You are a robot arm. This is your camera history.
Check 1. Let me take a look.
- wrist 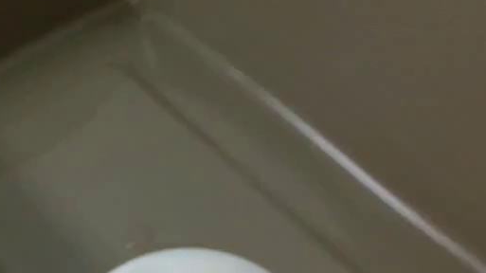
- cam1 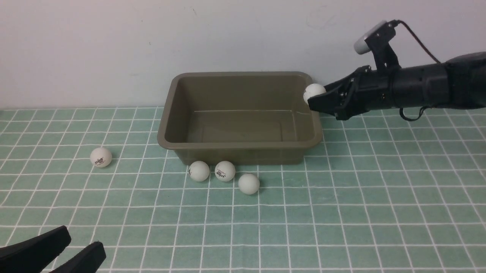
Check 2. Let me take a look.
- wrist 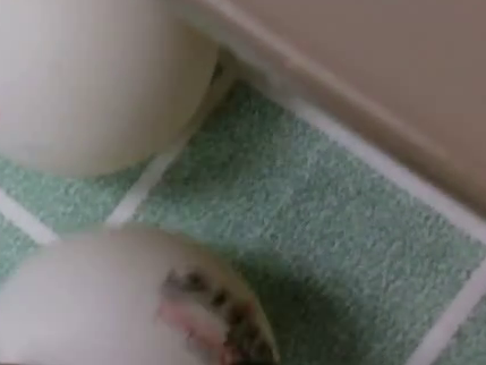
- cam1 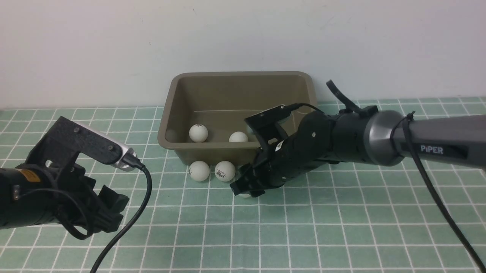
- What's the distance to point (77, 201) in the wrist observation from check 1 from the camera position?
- Point (77, 201) in the wrist observation from check 1 sits 13.2 inches from the camera.
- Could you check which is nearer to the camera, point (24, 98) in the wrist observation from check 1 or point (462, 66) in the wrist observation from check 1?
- Of the two, point (24, 98) in the wrist observation from check 1 and point (462, 66) in the wrist observation from check 1, the one nearest the camera is point (462, 66) in the wrist observation from check 1.
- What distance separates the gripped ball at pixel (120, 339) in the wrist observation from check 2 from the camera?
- Relative to the camera, the gripped ball at pixel (120, 339) in the wrist observation from check 2 sits at a depth of 4.4 inches.
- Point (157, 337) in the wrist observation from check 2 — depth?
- The camera depth at point (157, 337) in the wrist observation from check 2 is 4.4 inches.
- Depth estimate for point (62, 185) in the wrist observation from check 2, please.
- Relative to the camera, point (62, 185) in the wrist observation from check 2 sits at a depth of 6.3 inches.
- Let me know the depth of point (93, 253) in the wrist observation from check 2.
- The distance between the lens and point (93, 253) in the wrist observation from check 2 is 4.7 inches.
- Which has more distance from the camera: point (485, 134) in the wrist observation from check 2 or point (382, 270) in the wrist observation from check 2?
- As for point (382, 270) in the wrist observation from check 2 and point (485, 134) in the wrist observation from check 2, the farther away is point (382, 270) in the wrist observation from check 2.
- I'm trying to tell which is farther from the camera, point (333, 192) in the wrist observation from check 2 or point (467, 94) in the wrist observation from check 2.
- Of point (333, 192) in the wrist observation from check 2 and point (467, 94) in the wrist observation from check 2, the more remote from the camera is point (333, 192) in the wrist observation from check 2.
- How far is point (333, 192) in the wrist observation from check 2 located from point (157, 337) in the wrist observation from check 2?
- Measured in 3D, the distance from point (333, 192) in the wrist observation from check 2 to point (157, 337) in the wrist observation from check 2 is 2.1 inches.
